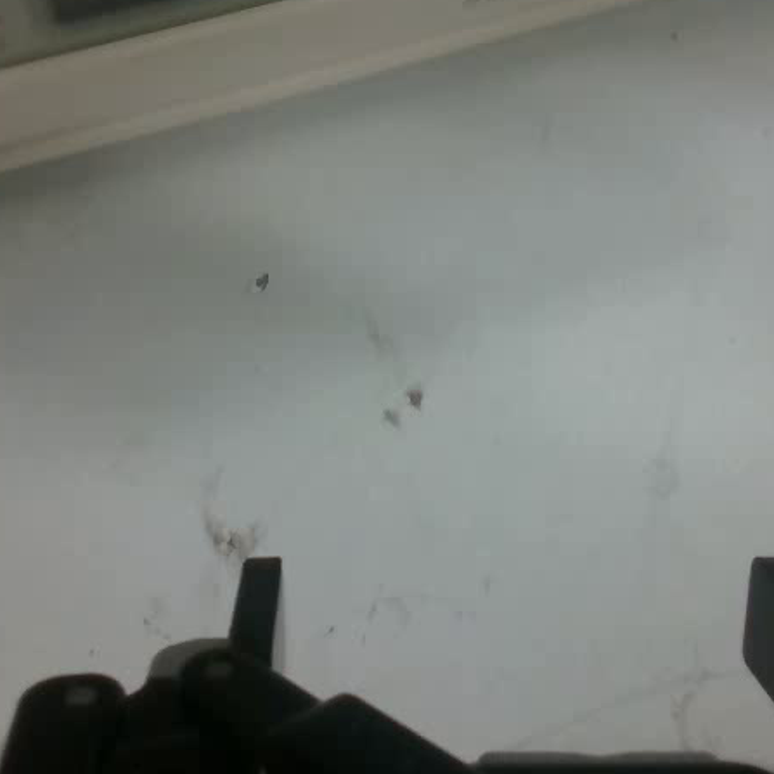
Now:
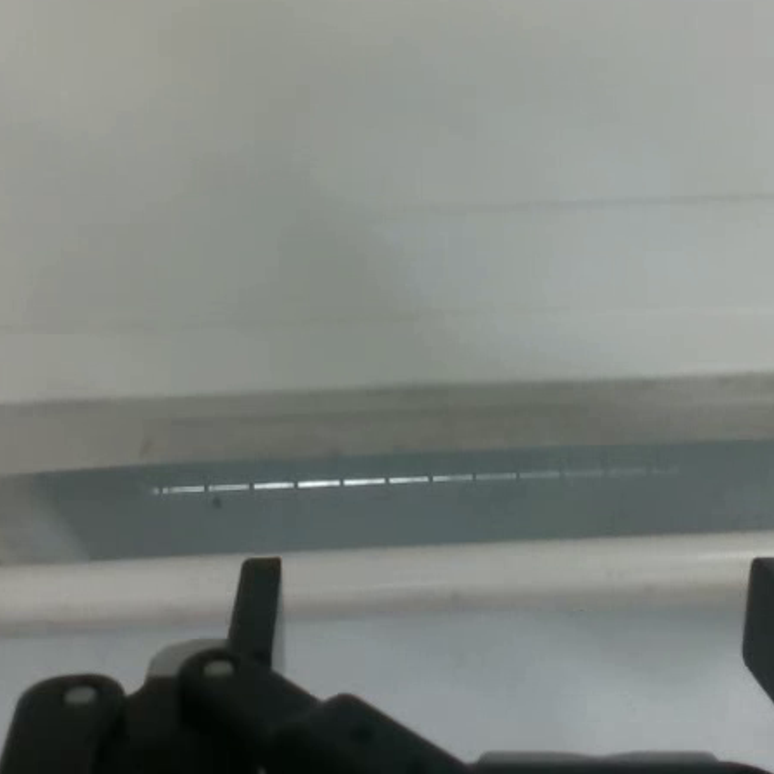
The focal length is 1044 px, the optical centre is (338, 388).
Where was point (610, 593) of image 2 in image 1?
out of view
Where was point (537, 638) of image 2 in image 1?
[638, 80]
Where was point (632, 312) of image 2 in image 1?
out of view
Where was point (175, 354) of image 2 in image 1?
out of view
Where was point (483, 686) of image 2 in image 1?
[588, 153]
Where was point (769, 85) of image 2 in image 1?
out of view
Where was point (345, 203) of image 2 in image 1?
out of view
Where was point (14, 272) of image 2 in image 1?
out of view
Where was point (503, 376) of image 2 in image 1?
out of view
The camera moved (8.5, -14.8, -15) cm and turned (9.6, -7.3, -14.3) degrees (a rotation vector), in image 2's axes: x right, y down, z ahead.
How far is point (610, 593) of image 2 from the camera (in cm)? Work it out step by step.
In image 1: out of view, so can't triangulate
Estimated depth ≈ 28.1 cm
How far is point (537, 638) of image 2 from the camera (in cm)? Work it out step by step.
In image 1: (638, 80)
Lens distortion: small
Corrected for the turn = (638, 80) rotated by (-9.6, 7.3, 14.3) degrees = (824, 352)
Disparity in x = 824 − 537 = 287 px
Pixels from centre = 824 − 338 = 486 px
Depth = (focal length × move right − pixels from centre × move ahead) / disparity = (1044 × 8.5 − 486 × (-15)) / 287 = (8874 − (-7290)) / 287 = 16164 / 287 = 56.3 cm
